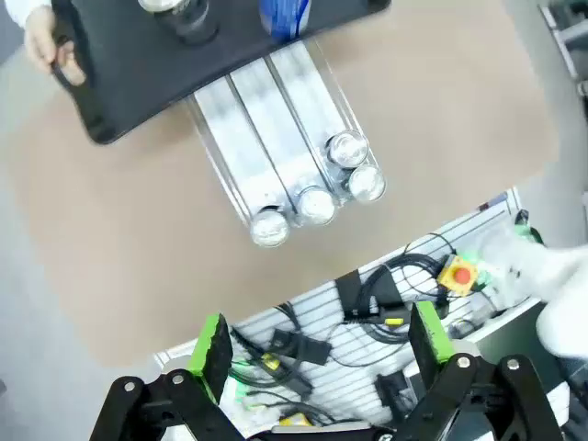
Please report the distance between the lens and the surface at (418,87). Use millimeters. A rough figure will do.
About 545 millimeters.
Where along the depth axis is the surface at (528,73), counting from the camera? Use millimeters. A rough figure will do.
It's roughly 538 millimeters from the lens.
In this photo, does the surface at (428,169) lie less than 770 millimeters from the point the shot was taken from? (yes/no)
yes
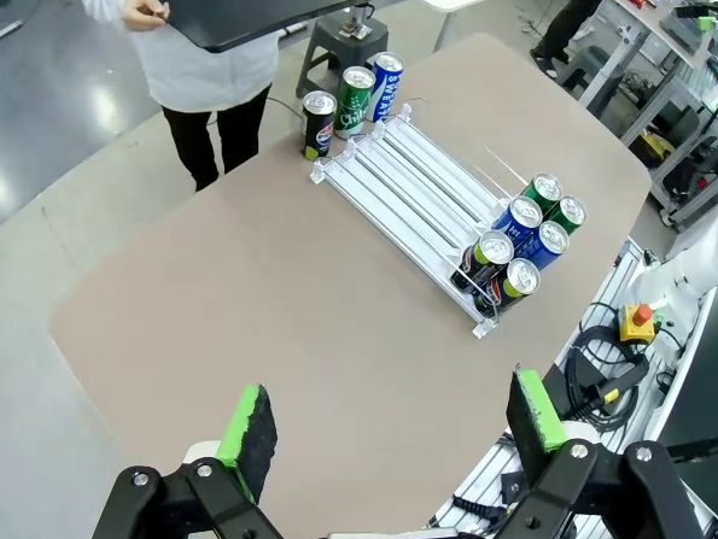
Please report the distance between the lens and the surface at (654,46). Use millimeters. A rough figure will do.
About 2432 millimeters.
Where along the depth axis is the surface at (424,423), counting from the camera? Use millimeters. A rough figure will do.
It's roughly 588 millimeters from the lens.
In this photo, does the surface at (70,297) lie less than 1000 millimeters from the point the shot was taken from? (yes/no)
yes
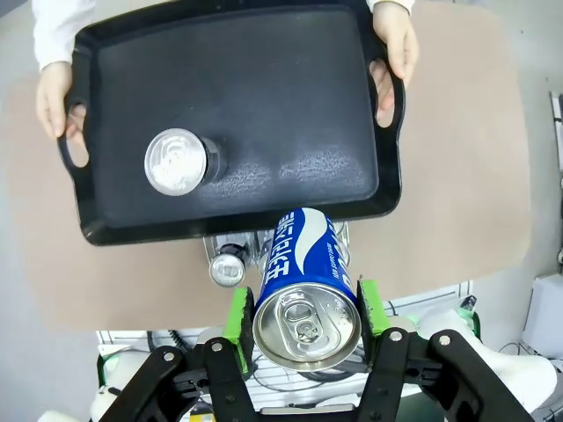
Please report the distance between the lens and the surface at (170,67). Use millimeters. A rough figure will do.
About 361 millimeters.
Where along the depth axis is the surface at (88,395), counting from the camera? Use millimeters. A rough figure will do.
It's roughly 1559 millimeters from the lens.
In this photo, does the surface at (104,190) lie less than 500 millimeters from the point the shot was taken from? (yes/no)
yes
